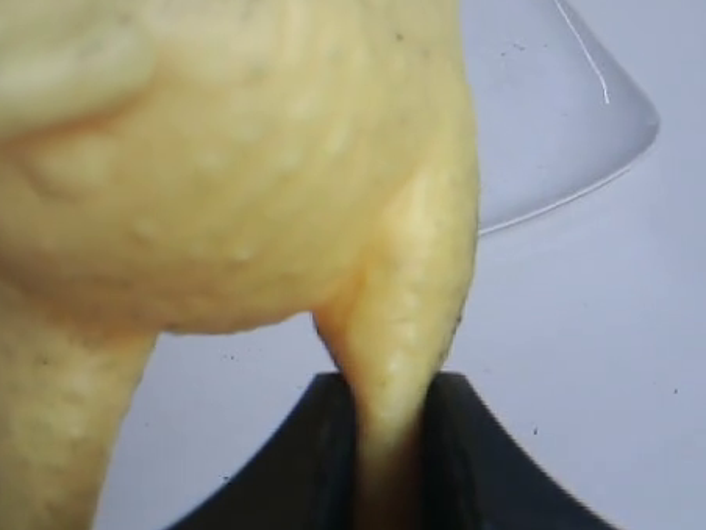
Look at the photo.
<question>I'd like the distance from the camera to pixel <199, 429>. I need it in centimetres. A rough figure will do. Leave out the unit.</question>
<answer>36</answer>
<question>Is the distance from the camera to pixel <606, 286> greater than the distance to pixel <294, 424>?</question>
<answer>yes</answer>
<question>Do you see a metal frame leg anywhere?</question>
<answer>no</answer>
